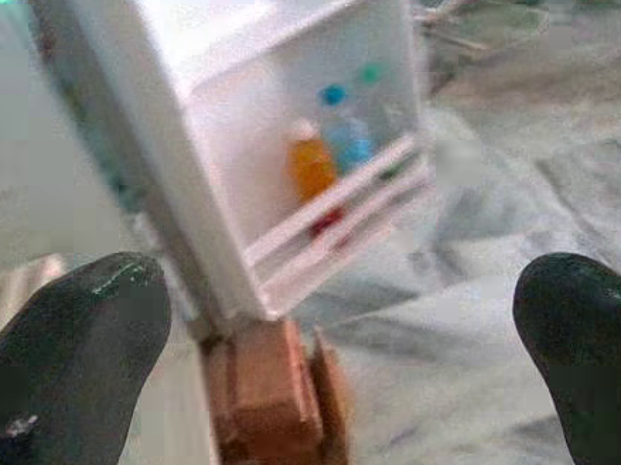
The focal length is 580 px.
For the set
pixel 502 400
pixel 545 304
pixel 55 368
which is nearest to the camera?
pixel 55 368

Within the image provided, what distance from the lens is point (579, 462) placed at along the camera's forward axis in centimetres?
8.8

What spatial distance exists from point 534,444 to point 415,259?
432 millimetres

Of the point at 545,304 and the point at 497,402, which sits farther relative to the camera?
the point at 497,402

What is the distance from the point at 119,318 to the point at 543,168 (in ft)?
4.46

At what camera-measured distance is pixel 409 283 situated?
111.7cm

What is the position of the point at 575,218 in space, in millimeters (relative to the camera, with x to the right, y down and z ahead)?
(534, -28, 1168)

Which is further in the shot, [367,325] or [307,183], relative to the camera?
[367,325]

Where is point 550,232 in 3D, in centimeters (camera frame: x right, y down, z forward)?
(47.9, 0.1, 115.2)

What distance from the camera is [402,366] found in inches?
38.33

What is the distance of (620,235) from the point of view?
1.11m

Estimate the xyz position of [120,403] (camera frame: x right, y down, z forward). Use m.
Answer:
(-0.028, 0.025, 0.084)

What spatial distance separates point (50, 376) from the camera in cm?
6.4

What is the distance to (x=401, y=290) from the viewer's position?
1106 mm

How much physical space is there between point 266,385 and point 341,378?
221 mm

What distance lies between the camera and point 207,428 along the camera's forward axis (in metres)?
0.69

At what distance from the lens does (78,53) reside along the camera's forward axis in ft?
1.79

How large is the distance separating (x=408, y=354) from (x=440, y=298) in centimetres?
13.8

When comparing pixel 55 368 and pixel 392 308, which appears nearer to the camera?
pixel 55 368

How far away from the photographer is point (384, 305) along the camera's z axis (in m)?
1.08

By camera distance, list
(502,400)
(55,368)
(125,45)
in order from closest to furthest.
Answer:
(55,368), (125,45), (502,400)

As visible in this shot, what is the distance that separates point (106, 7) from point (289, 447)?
616 millimetres

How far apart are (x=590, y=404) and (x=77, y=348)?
71 millimetres
